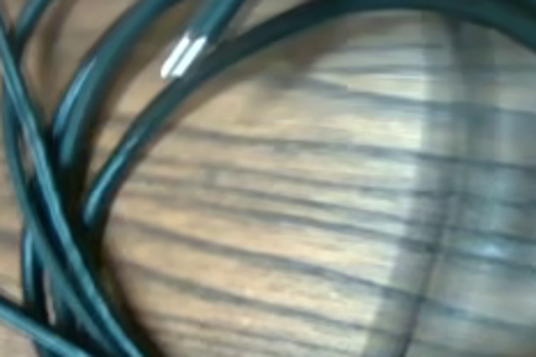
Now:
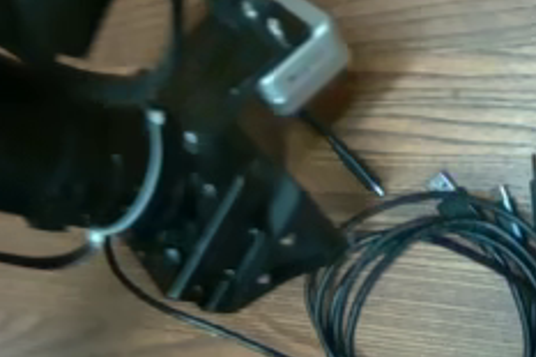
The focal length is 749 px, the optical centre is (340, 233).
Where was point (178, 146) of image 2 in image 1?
out of view
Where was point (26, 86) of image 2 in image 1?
out of view
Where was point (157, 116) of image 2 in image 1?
out of view
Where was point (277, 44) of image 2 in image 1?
out of view
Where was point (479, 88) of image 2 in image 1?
[264, 170]
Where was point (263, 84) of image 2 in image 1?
out of view
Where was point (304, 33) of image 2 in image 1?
out of view
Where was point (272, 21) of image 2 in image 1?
out of view
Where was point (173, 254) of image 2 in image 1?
out of view
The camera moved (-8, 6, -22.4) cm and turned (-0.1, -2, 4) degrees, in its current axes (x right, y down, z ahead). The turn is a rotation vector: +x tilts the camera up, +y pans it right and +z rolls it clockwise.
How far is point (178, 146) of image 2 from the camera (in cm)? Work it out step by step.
Same point in image 1: out of view, so can't triangulate
Estimated depth ~ 30.1 cm
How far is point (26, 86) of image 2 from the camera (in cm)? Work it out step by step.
Same point in image 1: out of view, so can't triangulate
Estimated depth ~ 25.5 cm
